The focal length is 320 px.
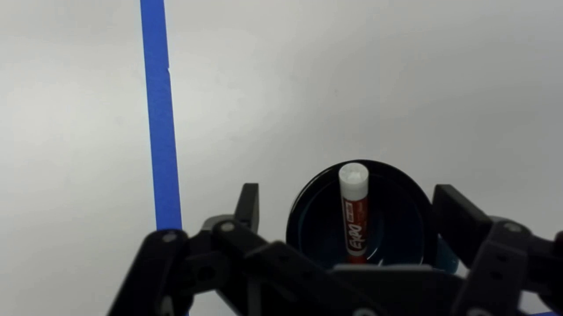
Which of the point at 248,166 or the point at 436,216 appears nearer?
the point at 436,216

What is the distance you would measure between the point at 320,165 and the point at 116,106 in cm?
20.6

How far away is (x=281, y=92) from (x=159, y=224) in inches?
6.74

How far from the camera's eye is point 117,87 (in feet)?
1.03

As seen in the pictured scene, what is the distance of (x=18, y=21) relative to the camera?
0.32m

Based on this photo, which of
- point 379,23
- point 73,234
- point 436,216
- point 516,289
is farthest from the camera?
point 379,23

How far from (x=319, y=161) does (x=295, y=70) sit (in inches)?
3.72

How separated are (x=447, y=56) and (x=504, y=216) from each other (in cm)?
16.5

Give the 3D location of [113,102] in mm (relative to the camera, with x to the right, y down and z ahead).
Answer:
(-165, -55, 313)

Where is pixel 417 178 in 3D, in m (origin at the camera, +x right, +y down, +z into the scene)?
(0.129, 0.018, 0.311)

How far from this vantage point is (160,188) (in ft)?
1.00

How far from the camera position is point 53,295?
11.64 inches

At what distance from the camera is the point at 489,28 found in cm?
32.6

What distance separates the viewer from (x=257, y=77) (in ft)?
1.04

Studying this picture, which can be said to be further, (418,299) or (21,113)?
(21,113)

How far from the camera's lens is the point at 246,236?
11.0cm

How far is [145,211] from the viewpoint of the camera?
0.995ft
